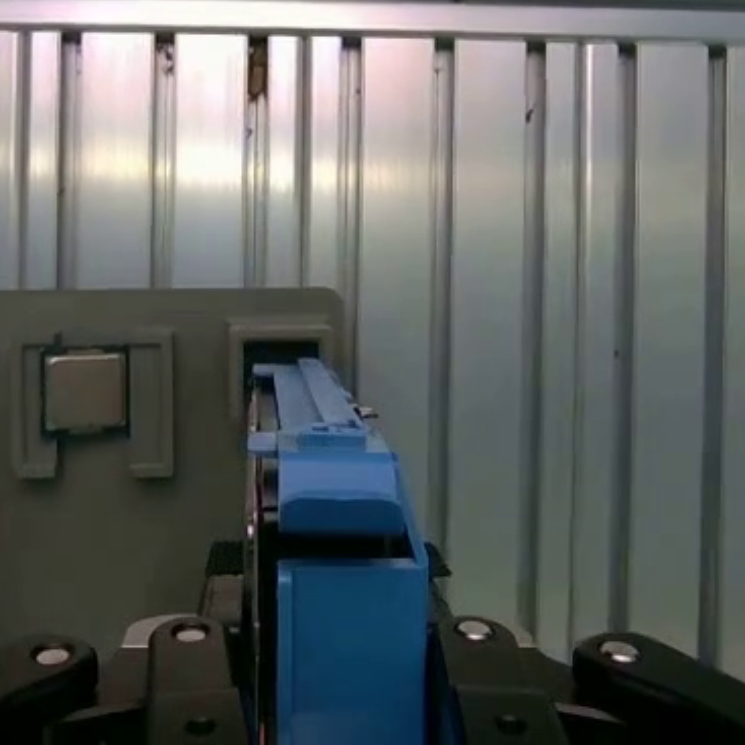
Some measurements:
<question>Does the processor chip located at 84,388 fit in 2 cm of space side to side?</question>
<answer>no</answer>
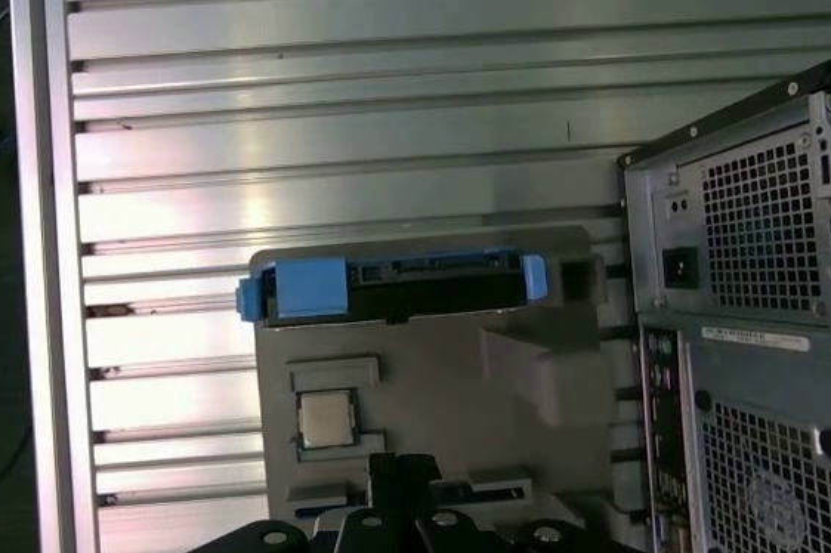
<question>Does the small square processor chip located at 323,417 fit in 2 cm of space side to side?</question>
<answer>no</answer>
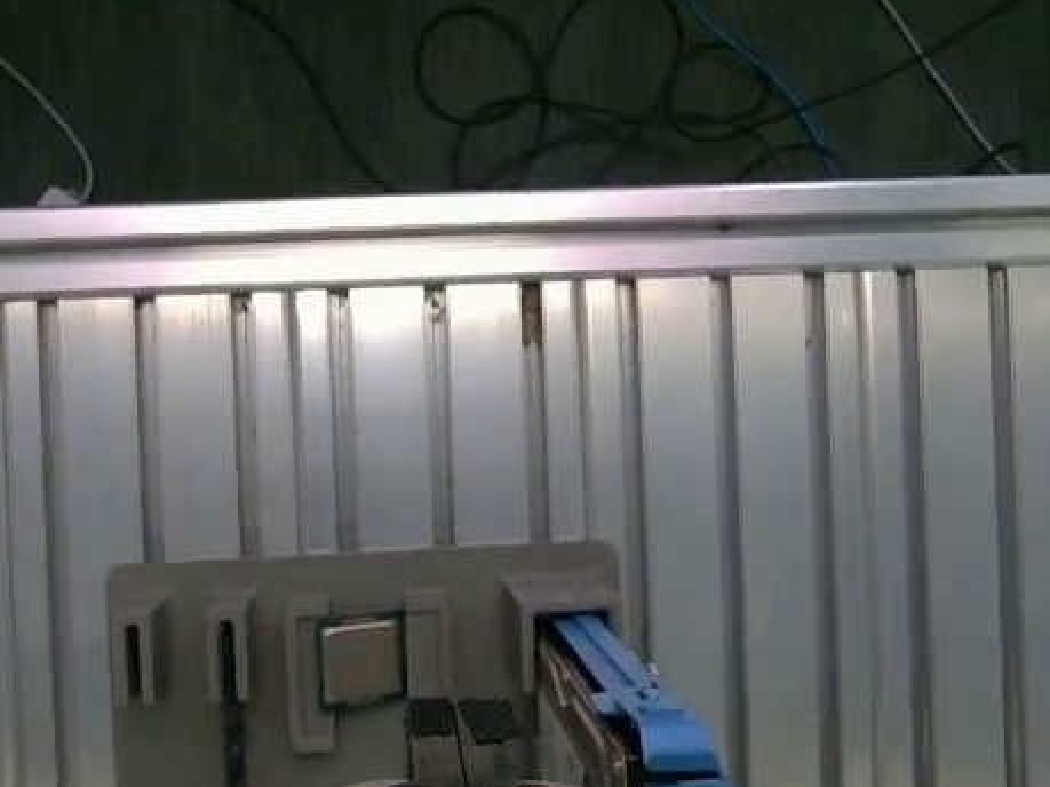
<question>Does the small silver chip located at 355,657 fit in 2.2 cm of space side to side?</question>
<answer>no</answer>
